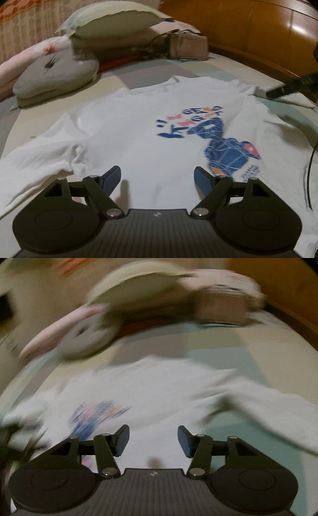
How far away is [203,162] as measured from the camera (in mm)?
185

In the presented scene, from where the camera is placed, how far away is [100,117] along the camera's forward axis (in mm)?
265

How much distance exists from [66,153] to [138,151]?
0.105m

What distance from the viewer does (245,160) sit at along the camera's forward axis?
0.602 ft

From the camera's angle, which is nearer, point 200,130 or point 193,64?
point 200,130

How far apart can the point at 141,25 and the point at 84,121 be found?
0.505 meters

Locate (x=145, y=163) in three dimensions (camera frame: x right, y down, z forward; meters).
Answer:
(-0.015, 0.039, 0.187)

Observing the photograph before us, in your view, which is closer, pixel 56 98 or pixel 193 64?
pixel 56 98

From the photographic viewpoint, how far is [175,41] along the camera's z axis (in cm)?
59.5

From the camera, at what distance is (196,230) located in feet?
0.153

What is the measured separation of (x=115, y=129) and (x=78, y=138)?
0.065 meters

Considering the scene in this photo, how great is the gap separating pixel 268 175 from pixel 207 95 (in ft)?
0.747

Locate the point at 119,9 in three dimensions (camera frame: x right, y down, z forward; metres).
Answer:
(-0.136, -0.445, 0.377)

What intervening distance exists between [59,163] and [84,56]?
17.23 inches

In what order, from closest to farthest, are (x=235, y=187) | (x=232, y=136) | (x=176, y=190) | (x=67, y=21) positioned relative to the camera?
(x=235, y=187) → (x=176, y=190) → (x=232, y=136) → (x=67, y=21)

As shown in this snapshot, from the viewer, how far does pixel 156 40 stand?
2.129 ft

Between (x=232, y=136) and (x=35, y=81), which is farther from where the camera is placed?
(x=35, y=81)

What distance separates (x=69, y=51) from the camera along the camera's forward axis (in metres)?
0.444

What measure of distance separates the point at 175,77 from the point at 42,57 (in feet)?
1.824

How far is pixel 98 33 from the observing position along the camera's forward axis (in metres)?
0.441

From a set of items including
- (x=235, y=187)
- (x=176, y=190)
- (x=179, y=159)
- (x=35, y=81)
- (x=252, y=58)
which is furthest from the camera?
(x=252, y=58)

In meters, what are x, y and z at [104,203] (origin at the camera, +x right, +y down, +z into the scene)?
(-0.027, 0.036, 0.066)

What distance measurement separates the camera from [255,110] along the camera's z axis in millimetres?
284
